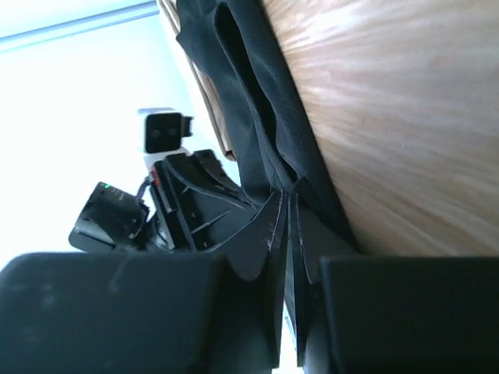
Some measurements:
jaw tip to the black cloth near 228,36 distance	7.6 centimeters
